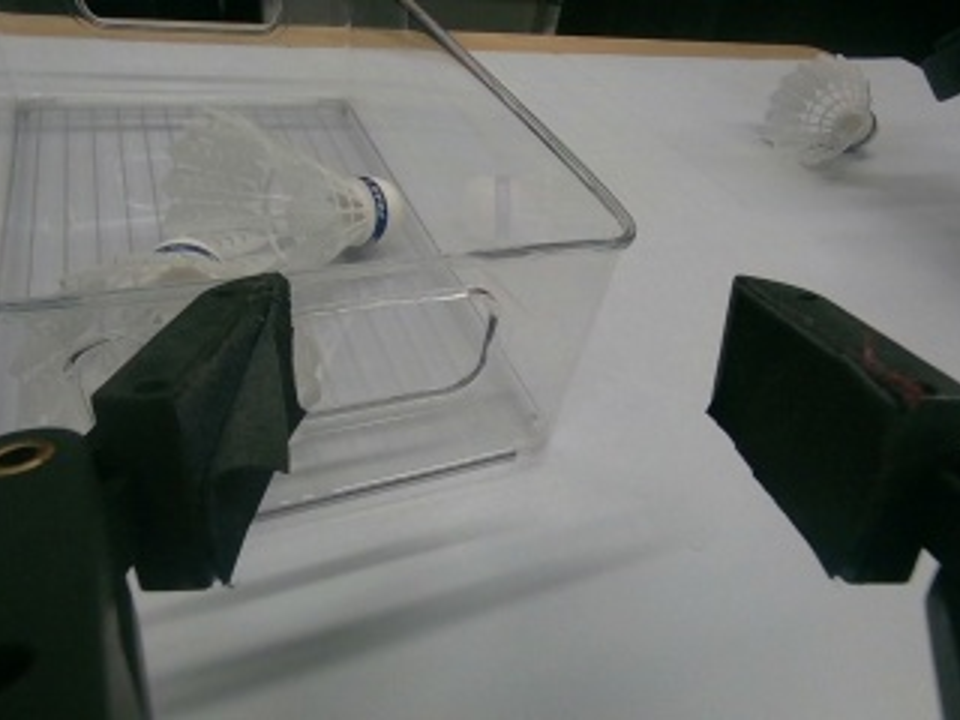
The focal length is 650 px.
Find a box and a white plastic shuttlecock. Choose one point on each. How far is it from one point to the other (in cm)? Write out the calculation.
Box: pixel (13, 127), depth ~ 28.4 cm
White plastic shuttlecock: pixel (820, 118), depth ~ 41.8 cm
Difference in the image plane ~ 43.0 cm
Depth difference = 41.8 - 28.4 = 13.4 cm
Distance = sqrt(difference in the image plane**2 + depth difference**2) = sqrt(43.0**2 + 13.4**2) = 45.0 cm
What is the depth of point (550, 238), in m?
0.19
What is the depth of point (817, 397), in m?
0.08
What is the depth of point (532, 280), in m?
0.14
